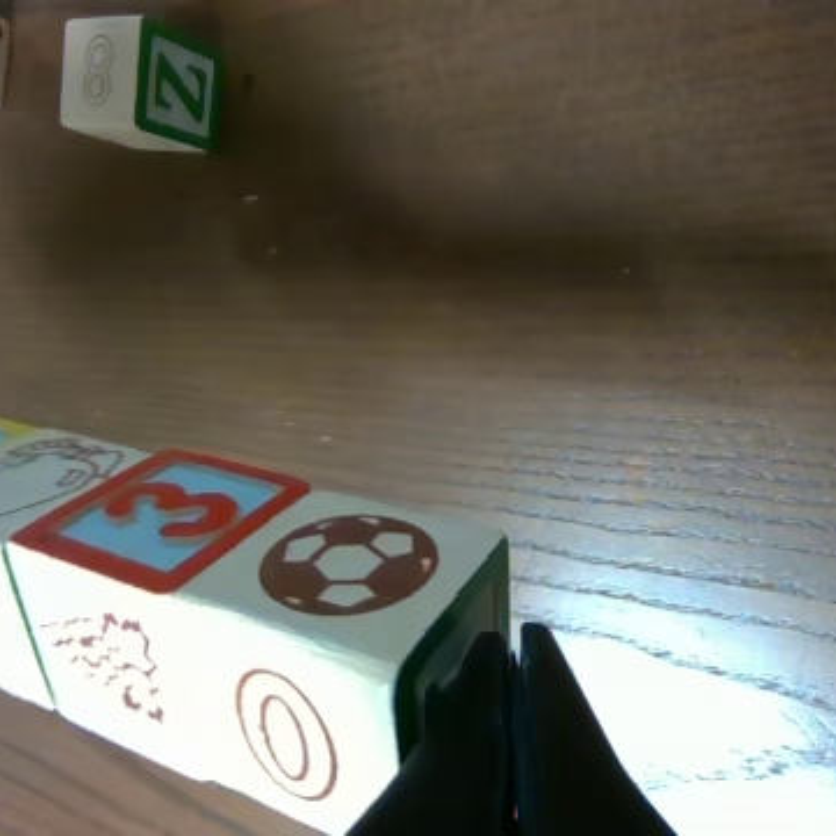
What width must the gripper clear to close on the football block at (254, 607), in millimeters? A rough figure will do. 43 millimeters
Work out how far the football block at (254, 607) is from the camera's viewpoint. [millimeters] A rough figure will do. 90 millimeters
